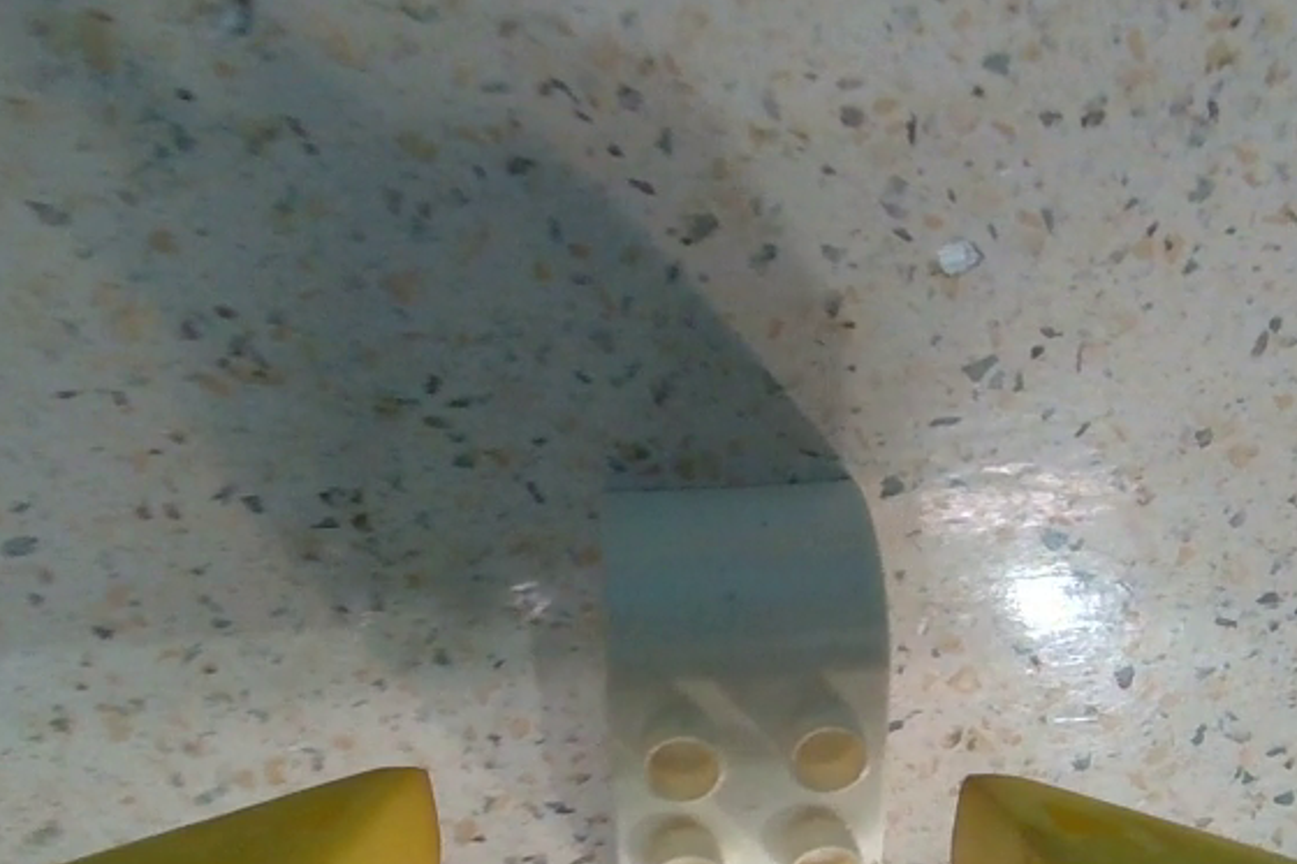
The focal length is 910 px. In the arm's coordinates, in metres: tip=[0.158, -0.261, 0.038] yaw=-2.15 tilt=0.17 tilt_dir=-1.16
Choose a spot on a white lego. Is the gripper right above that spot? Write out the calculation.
White lego: at (744, 594)
Going straight down, the gripper lands at: (687, 782)
Offset right in the image ≈ 0.007 m
Offset up in the image ≈ 0.019 m
Image right, in the arm's axes = (cos(yaw), sin(yaw)) = (cos(-2.15), sin(-2.15)) = (-0.547, -0.837)
Image up, in the arm's axes = (-sin(yaw), cos(yaw)) = (0.837, -0.547)
Move = offset right × image right + offset up × image up = 0.007 × (-0.547, -0.837) + 0.019 × (0.837, -0.547) = (0.012, -0.016) m
New position = tip + move = (0.158, -0.261) + (0.012, -0.016) = (0.170, -0.277) m
Length of the move = √(0.012² + (-0.016)²) = 0.02000 m
Lined up (within 0.02 m)? 0.02000 ≥ 0.02, so no
